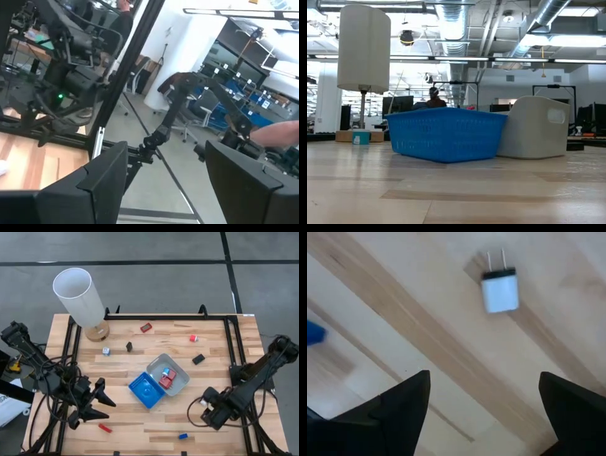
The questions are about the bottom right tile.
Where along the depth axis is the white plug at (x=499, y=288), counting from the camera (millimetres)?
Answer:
167 millimetres
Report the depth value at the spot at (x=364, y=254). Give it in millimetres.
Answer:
194 millimetres
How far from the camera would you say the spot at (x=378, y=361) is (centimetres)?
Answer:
22.1 centimetres
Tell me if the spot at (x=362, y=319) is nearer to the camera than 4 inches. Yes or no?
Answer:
No
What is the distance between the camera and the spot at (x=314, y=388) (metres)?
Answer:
0.233 metres
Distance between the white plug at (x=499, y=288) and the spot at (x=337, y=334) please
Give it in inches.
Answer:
6.7 inches
